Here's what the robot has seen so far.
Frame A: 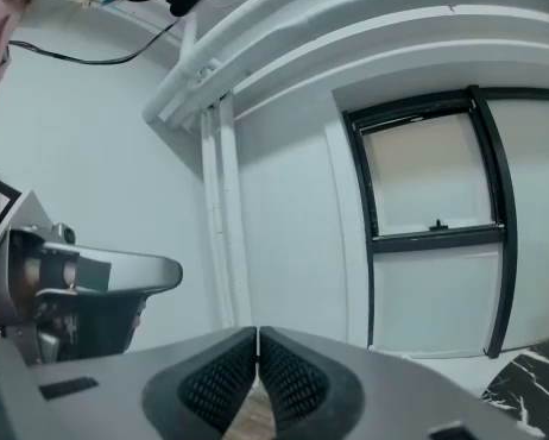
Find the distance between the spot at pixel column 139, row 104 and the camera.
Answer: 1.005 m.
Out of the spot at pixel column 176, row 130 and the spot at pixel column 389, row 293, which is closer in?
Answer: The spot at pixel column 389, row 293.
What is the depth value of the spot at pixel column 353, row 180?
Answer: 0.854 m.
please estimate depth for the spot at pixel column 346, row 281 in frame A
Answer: 0.858 m.
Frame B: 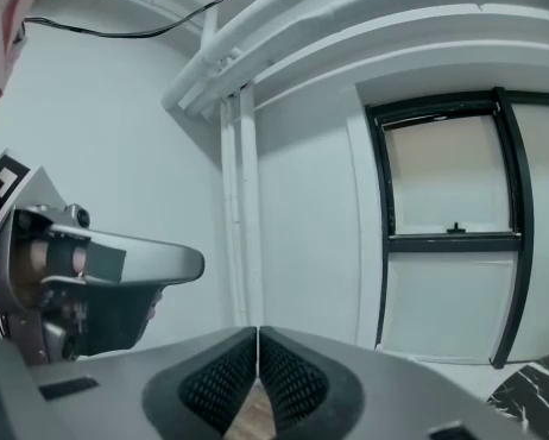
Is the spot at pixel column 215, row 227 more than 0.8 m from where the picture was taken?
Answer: Yes.
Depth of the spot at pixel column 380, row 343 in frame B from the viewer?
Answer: 0.988 m.
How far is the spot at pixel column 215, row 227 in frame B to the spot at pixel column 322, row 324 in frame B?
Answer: 1.009 m.
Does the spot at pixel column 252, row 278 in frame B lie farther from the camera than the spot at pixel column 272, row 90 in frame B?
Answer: No.
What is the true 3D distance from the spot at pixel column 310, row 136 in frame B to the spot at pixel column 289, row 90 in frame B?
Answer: 0.386 m.
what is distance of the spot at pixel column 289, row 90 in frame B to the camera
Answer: 1.072 m.
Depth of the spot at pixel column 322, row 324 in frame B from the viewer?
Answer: 0.948 m.
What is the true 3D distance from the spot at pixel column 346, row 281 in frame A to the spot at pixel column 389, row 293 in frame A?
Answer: 0.401 m.
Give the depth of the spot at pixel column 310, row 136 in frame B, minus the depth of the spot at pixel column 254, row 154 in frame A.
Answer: -0.156 m.
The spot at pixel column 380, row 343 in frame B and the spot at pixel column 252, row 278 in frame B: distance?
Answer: 0.999 m.
